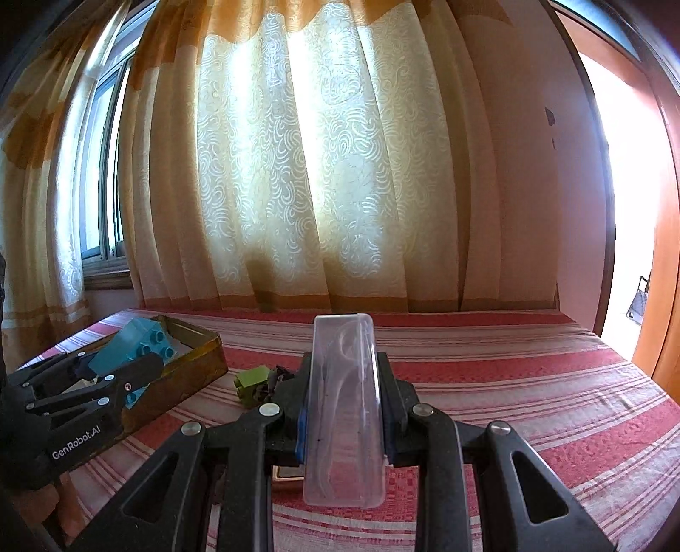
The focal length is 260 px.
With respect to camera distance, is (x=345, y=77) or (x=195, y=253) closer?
(x=345, y=77)

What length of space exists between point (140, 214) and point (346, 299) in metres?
0.561

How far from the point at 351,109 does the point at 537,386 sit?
0.513 m

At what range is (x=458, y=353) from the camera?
341mm

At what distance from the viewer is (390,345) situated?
381 mm

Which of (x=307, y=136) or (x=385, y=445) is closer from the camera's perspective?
(x=385, y=445)

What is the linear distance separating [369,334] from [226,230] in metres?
0.471

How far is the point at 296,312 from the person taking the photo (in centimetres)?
53.4

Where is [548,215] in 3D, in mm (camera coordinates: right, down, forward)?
(411, -157, 389)

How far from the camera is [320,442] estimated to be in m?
0.075

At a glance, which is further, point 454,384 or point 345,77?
point 345,77

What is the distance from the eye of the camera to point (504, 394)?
0.783 ft

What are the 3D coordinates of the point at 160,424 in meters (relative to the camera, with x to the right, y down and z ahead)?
(-0.197, 0.142, 0.203)

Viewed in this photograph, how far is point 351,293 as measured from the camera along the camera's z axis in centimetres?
51.2

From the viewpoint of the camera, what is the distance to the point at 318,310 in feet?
1.717

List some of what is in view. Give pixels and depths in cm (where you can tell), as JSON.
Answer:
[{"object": "green brick", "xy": [247, 380], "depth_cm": 25.1}, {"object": "clear case", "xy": [343, 408]}]

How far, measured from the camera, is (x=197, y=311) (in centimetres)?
55.9

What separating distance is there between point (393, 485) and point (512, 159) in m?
0.531
